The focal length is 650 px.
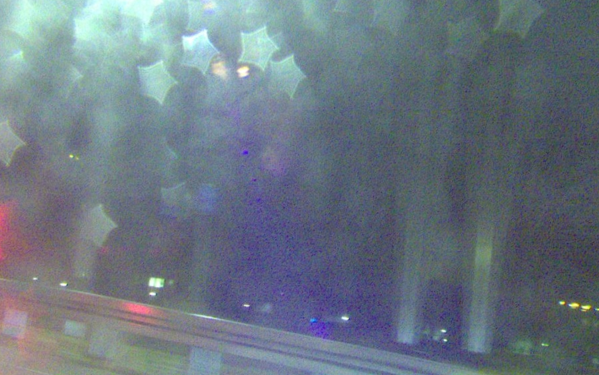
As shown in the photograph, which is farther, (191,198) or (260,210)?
(260,210)

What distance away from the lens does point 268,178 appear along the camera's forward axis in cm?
5244

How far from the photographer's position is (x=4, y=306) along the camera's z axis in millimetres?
7173

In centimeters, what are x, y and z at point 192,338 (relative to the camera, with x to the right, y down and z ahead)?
(-105, 142, 626)

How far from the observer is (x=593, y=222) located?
218ft

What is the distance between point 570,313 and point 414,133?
42.6m

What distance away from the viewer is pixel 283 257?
51994mm

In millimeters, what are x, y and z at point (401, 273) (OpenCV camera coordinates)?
(2765, 2280, 17875)

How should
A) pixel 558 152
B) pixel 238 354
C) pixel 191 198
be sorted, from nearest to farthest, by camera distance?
pixel 238 354 → pixel 191 198 → pixel 558 152

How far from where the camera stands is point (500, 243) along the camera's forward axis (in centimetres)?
1835

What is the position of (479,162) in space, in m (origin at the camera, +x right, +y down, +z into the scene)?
(5.06, -0.65, 18.83)

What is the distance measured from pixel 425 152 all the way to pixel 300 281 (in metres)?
35.6

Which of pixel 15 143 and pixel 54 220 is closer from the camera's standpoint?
pixel 15 143

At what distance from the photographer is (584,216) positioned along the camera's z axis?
234ft

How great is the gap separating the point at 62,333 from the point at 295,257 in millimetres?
41407

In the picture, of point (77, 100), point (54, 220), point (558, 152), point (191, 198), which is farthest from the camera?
point (558, 152)

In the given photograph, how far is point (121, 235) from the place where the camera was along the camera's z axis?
178 feet

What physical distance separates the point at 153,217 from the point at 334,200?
1755 centimetres

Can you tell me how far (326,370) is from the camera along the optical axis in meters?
5.99

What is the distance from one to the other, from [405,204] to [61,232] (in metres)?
39.5

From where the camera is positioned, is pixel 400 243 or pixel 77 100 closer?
pixel 400 243

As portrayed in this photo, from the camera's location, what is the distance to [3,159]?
36.0 ft

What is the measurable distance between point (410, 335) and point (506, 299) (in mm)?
38106
